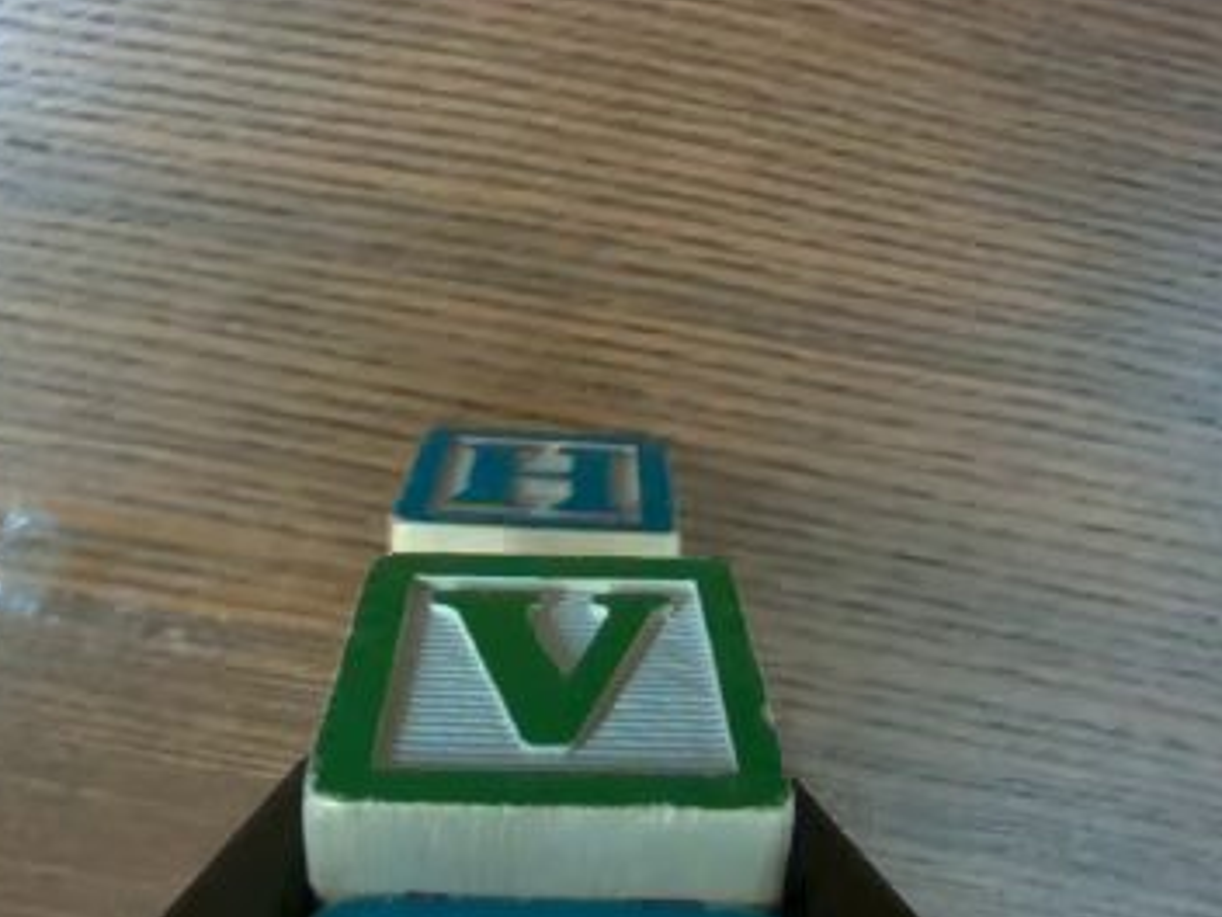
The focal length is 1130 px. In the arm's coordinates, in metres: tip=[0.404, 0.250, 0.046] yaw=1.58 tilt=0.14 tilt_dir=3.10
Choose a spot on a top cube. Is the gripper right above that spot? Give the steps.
Top cube: pixel (515, 491)
Where the gripper would land: (546, 545)
Error right in the image ≈ -0.003 m
Error up in the image ≈ 0.019 m
Image right, in the arm's axes = (cos(yaw), sin(yaw)) = (cos(1.58), sin(1.58)) = (-0.009, 1.000)
Image up, in the arm's axes = (-sin(yaw), cos(yaw)) = (-1.000, -0.009)
Move = error right × image right + error up × image up = -0.003 × (-0.009, 1.000) + 0.019 × (-1.000, -0.009) = (-0.019, -0.003) m
Goal = tip + move = (0.404, 0.250) + (-0.019, -0.003) = (0.385, 0.247) m
Distance to move = √((-0.019)² + (-0.003)²) = 0.019 m
Lined up (within 0.02 m)? 0.019 < 0.02, so yes
